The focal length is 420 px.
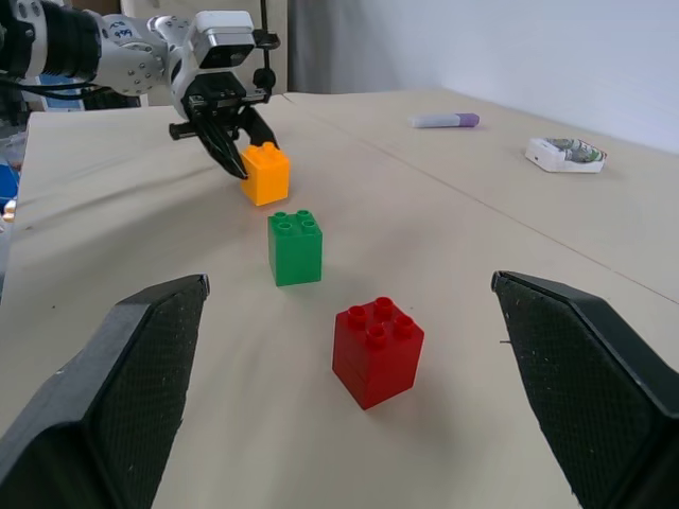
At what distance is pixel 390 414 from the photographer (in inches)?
7.76

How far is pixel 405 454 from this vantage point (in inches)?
7.05

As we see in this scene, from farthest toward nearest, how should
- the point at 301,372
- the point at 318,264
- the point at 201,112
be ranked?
1. the point at 201,112
2. the point at 318,264
3. the point at 301,372

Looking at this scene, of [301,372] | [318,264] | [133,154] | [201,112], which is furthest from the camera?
[133,154]

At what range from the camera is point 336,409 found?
198mm

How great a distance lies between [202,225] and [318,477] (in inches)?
9.15

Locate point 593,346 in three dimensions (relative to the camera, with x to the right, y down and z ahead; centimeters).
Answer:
(4.2, 1.5, 6.7)

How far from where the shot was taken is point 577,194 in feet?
1.416

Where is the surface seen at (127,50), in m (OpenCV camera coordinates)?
(-0.177, -0.174, 0.356)

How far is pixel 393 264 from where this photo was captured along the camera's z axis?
306 millimetres

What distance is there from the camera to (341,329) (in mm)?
200

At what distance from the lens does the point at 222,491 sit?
0.163 meters

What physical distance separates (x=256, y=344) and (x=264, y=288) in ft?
0.167

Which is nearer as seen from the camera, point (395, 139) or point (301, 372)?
point (301, 372)

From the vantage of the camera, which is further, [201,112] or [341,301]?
[201,112]

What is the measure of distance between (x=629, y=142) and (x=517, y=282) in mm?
684

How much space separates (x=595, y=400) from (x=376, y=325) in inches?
4.91

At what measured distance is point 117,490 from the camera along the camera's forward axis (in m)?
0.060

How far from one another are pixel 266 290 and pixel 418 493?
153 millimetres

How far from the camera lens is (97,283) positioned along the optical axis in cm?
27.3

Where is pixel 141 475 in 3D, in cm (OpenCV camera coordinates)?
(-3.1, 3.6, 6.6)

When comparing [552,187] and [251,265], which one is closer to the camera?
[251,265]

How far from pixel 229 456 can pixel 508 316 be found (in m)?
0.136
